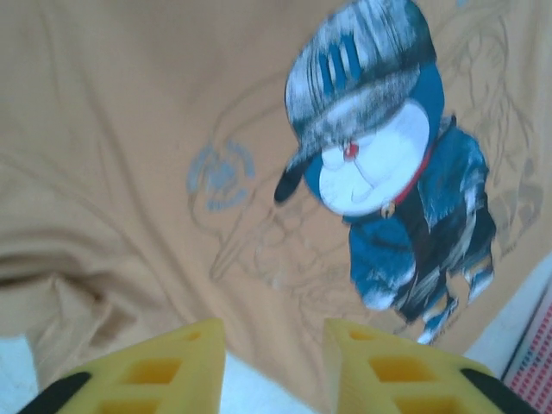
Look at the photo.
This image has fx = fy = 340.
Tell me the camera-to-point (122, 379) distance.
Depth: 63 millimetres.

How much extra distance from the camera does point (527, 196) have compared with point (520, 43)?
About 100 millimetres further away.

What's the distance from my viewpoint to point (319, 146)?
Depth: 241 millimetres.

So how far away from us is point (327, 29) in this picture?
Looks like 213 millimetres.

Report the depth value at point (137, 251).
Approximately 208 millimetres.

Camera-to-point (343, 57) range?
Roughly 225 millimetres from the viewpoint.

